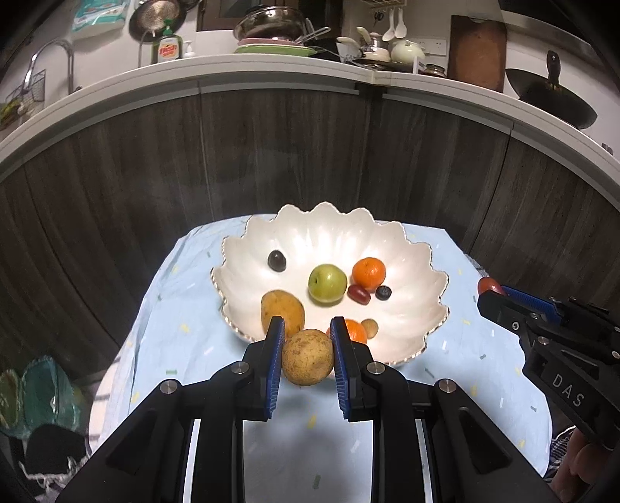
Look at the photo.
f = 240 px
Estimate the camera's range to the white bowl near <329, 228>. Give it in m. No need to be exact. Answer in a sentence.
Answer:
The camera is separated from the white bowl near <329, 228> by 0.38 m.
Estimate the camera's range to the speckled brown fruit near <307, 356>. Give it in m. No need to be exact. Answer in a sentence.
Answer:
The camera is separated from the speckled brown fruit near <307, 356> by 0.10 m.
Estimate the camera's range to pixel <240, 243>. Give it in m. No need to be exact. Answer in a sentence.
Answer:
The camera is separated from pixel <240, 243> by 0.31 m.
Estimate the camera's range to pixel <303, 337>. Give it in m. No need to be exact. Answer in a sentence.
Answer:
The camera is separated from pixel <303, 337> by 0.10 m.
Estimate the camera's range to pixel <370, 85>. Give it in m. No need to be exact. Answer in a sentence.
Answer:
The camera is separated from pixel <370, 85> by 0.49 m.
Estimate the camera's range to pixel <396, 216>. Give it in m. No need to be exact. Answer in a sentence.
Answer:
The camera is separated from pixel <396, 216> by 0.61 m.
